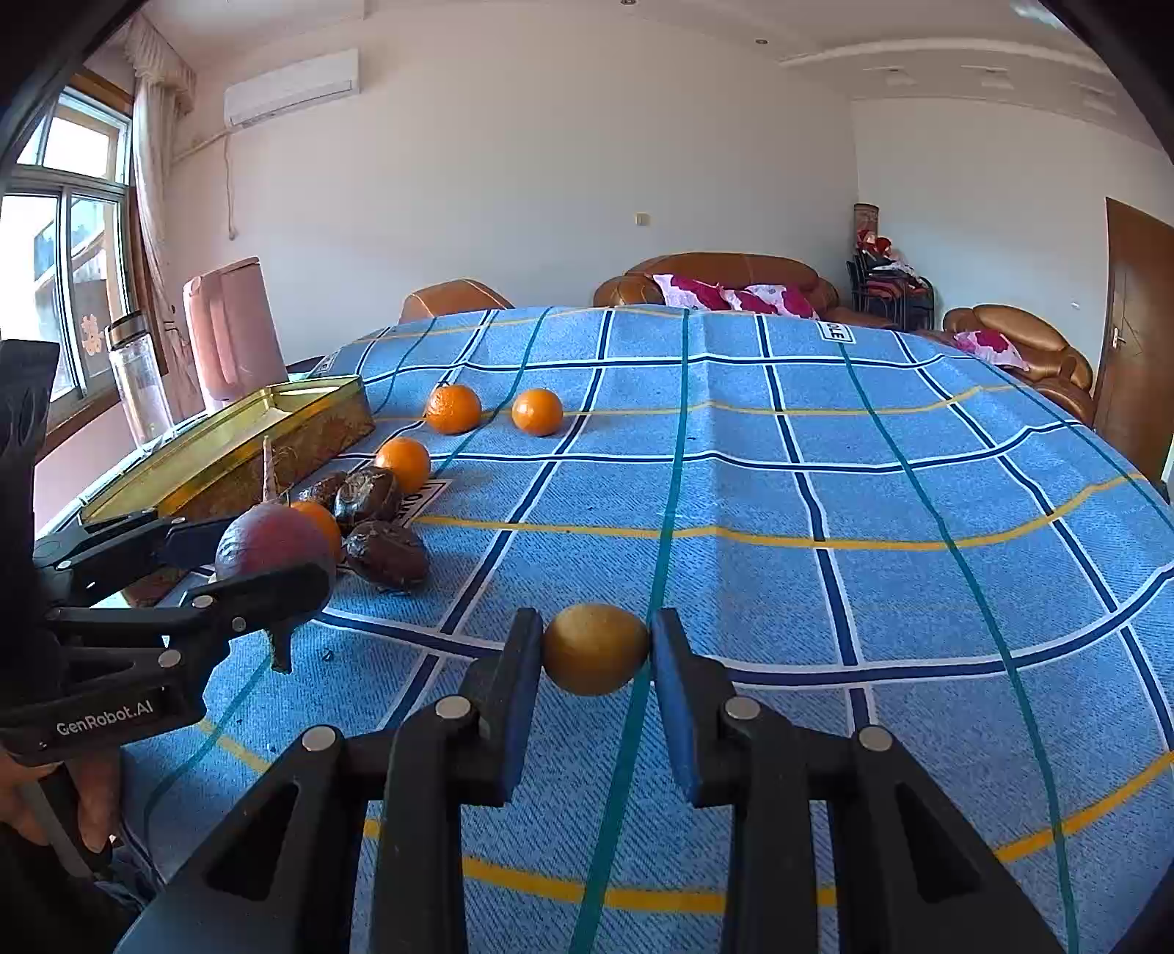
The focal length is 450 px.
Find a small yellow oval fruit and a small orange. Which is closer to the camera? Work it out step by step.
Small yellow oval fruit: at (593, 647), depth ≈ 10.5 cm
Small orange: at (536, 412), depth ≈ 31.6 cm
Depths: 10.5 < 31.6
Closer to the camera: small yellow oval fruit
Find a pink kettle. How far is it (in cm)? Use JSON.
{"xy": [230, 323], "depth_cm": 39.3}
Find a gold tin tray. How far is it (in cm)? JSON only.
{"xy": [205, 475], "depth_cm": 22.0}
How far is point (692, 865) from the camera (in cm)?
8.6
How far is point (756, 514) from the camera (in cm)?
21.7
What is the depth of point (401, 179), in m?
1.852
